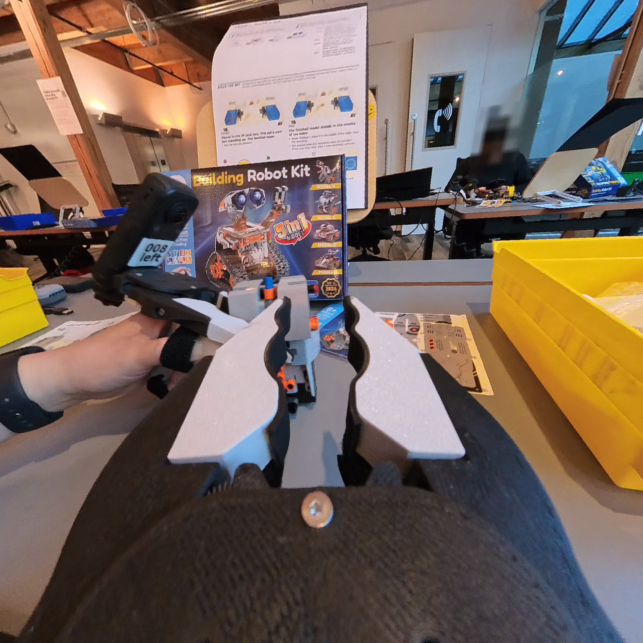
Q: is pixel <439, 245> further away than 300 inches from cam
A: nope
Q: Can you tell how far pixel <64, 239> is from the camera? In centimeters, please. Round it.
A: 215 centimeters
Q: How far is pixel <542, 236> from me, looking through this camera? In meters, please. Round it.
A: 2.74 meters
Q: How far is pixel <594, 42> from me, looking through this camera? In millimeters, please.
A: 2963 millimeters
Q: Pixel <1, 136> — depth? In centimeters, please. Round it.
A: 479 centimeters
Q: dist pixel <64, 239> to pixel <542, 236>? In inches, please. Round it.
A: 171 inches
